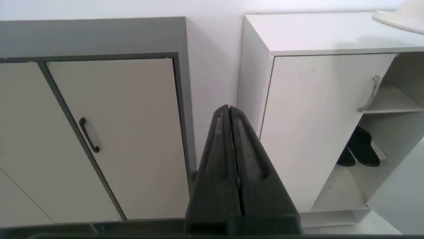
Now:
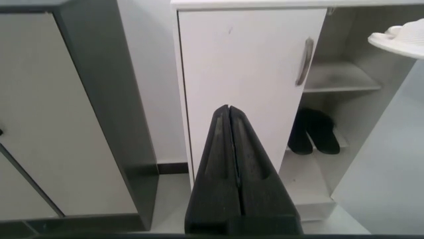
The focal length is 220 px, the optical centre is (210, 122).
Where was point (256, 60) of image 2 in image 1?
[328, 92]
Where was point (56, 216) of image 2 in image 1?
[120, 219]
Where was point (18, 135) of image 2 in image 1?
[111, 151]
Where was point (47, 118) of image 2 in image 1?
[140, 138]
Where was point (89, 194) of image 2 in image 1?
[154, 200]
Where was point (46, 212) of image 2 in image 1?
[112, 216]
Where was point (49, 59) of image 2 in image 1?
[159, 92]
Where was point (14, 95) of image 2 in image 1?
[119, 120]
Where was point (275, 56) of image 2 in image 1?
[344, 89]
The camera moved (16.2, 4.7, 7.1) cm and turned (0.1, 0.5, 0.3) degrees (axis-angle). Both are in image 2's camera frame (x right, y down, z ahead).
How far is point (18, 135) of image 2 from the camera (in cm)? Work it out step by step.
Match in image 1: (111, 151)
Lens distortion: small
Without the rotation = (111, 151) rotated by (-0.1, -0.5, -0.3) degrees = (109, 152)
Parallax in x = 109 - 18 = 91 px
Pixels from centre = 109 - 210 = -101 px
Depth = (focal length * move right - pixels from centre * move ahead) / parallax = (220 * 16.2 - (-101) * 7.1) / 91 = (3564 - (-717.1)) / 91 = 4281.1 / 91 = 47.0 cm
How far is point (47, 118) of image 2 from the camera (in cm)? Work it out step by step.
Match in image 1: (140, 138)
Lens distortion: small
Without the rotation = (140, 138) rotated by (-0.1, -0.5, -0.3) degrees = (138, 139)
Parallax in x = 138 - 47 = 91 px
Pixels from centre = 138 - 210 = -72 px
Depth = (focal length * move right - pixels from centre * move ahead) / parallax = (220 * 16.2 - (-72) * 7.1) / 91 = (3564 - (-511.2)) / 91 = 4075.2 / 91 = 44.8 cm
